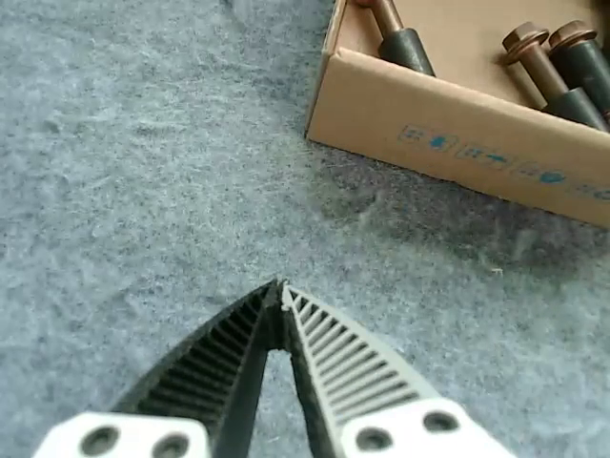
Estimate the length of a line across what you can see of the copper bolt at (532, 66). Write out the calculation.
Actual size ≈ 3.4 cm
Endpoints: (519, 26), (544, 98)
Size in pixels = √((544 - 519)² + (98 - 26)²) = 76 px
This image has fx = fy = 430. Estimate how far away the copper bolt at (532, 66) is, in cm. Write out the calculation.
Depth = focal length · actual size / size in pixels = 430 · 3.4 / 76 = 19.2 cm
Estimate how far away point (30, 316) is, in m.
0.147
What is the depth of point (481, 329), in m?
0.163
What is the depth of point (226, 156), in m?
0.173
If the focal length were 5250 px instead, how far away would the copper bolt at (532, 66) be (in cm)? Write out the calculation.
Depth = focal length · actual size / size in pixels = 5250 · 3.4 / 76 = 234.9 cm
